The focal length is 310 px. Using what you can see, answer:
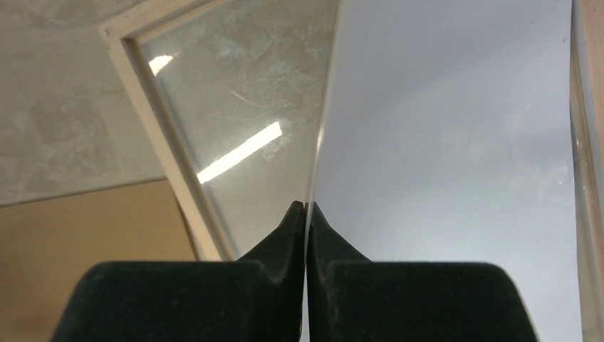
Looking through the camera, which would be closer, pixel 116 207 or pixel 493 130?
pixel 493 130

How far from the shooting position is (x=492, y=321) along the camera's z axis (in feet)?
0.100

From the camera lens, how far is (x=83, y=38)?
262mm

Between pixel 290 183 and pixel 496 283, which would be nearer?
pixel 496 283

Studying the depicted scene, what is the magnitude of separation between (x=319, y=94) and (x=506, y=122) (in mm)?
146

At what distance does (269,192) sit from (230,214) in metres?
0.045

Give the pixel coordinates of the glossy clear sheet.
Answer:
(242, 120)

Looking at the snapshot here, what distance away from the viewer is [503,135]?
0.778 feet

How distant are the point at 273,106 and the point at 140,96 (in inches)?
4.40

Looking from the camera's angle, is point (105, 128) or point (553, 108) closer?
point (553, 108)

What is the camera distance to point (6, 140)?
0.300 metres

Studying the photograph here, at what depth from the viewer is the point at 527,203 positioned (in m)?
0.249

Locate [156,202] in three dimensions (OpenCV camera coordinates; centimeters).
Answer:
(-14.6, 2.5, 29.7)

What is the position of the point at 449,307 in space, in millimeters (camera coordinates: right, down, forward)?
(15, 13, 31)

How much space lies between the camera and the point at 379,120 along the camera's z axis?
245 mm

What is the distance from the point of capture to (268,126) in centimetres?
26.1

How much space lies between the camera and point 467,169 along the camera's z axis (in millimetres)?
247

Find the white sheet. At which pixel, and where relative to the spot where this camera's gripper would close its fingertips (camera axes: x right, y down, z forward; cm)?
[456, 128], offset (11.7, -5.2, 9.0)
